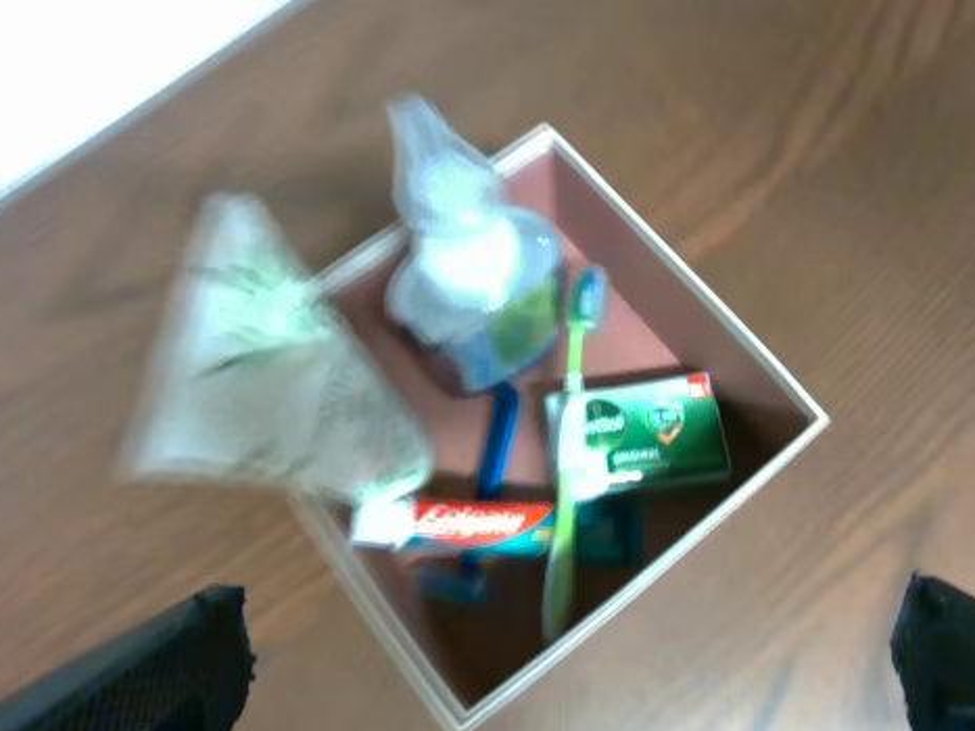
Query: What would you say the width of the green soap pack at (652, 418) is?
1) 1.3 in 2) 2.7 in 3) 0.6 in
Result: 2
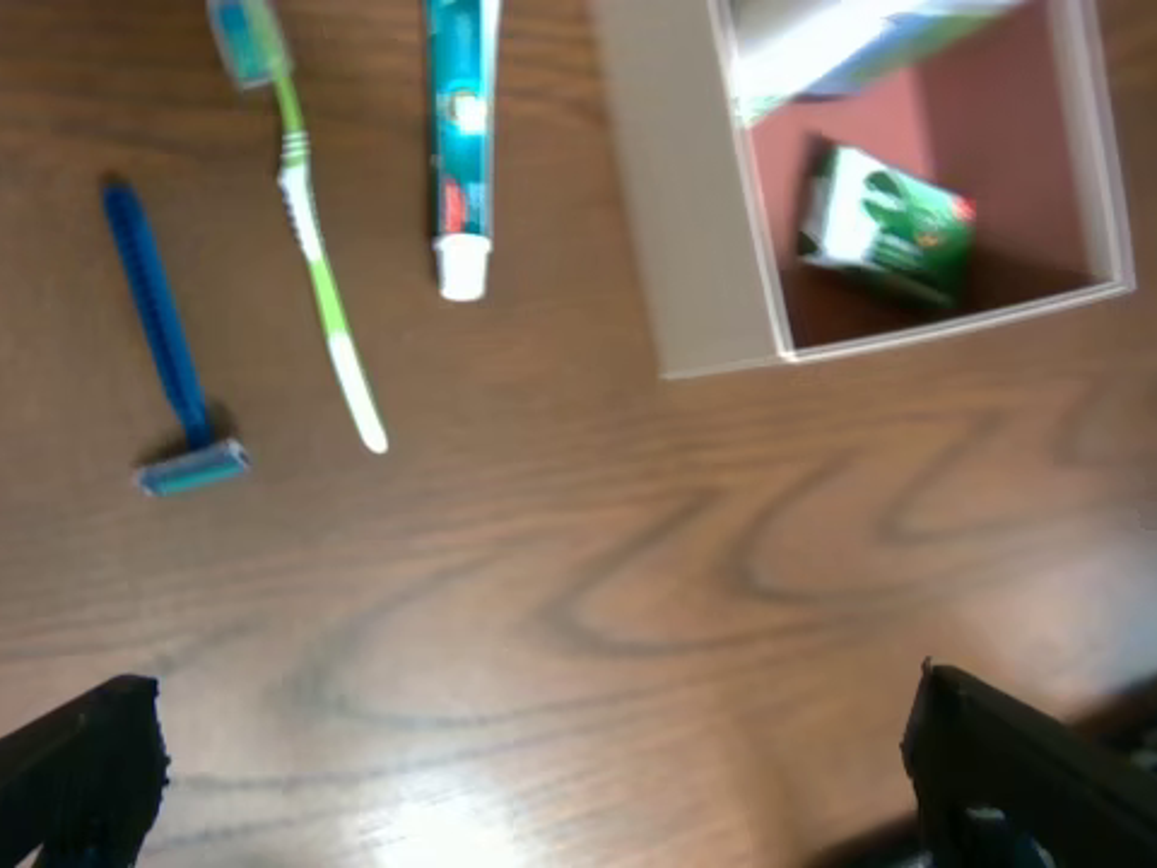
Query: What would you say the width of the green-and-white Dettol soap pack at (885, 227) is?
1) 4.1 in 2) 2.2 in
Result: 2
